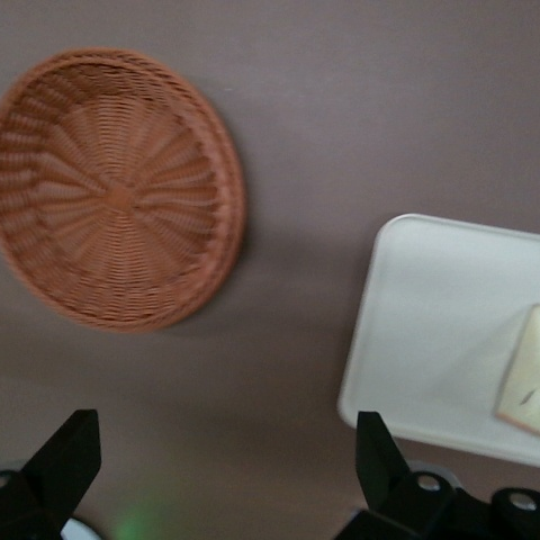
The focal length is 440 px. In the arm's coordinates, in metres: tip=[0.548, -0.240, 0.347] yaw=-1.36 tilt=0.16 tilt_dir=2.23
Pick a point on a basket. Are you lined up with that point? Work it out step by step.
Basket: at (115, 186)
Spot straight below the gripper: (295, 250)
Error right in the picture ≈ -0.203 m
Error up in the picture ≈ 0.074 m
Picture right, in the arm's axes = (cos(yaw), sin(yaw)) = (cos(-1.36), sin(-1.36)) = (0.209, -0.978)
Picture up, in the arm's axes = (-sin(yaw), cos(yaw)) = (0.978, 0.209)
Move = error right × picture right + error up × picture up = -0.203 × (0.209, -0.978) + 0.074 × (0.978, 0.209) = (0.030, 0.214) m
Target = tip + move = (0.548, -0.240) + (0.030, 0.214) = (0.578, -0.026) m
Length of the move = √(0.030² + 0.214²) = 0.216 m
Lined up (within 0.02 m)? 0.216 ≥ 0.02, so no
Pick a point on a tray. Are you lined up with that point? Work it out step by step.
Tray: at (441, 326)
Spot straight below the gripper: (295, 250)
Error right in the picture ≈ 0.166 m
Error up in the picture ≈ -0.086 m
Picture right, in the arm's axes = (cos(yaw), sin(yaw)) = (cos(-1.36), sin(-1.36)) = (0.209, -0.978)
Picture up, in the arm's axes = (-sin(yaw), cos(yaw)) = (0.978, 0.209)
Move = error right × picture right + error up × picture up = 0.166 × (0.209, -0.978) + (-0.086) × (0.978, 0.209) = (-0.049, -0.180) m
Target = tip + move = (0.548, -0.240) + (-0.049, -0.180) = (0.499, -0.420) m
Length of the move = √((-0.049)² + (-0.180)²) = 0.187 m
Lined up (within 0.02 m)? 0.187 ≥ 0.02, so no
